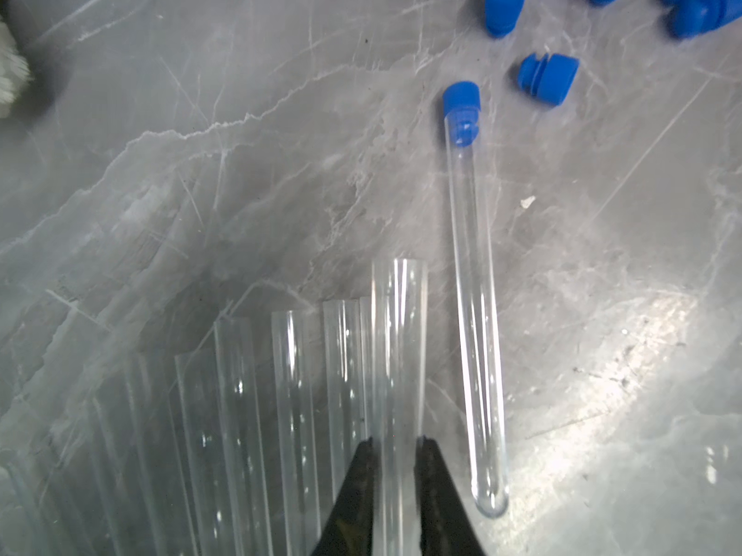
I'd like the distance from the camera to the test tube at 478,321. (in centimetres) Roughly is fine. Around 13 cm.
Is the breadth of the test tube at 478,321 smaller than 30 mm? Yes.
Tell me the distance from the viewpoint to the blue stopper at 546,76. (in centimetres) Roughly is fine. Around 12 cm.
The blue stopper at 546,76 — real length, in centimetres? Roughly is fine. Around 2 cm.
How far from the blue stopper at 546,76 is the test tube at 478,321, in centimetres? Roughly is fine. Around 9 cm.
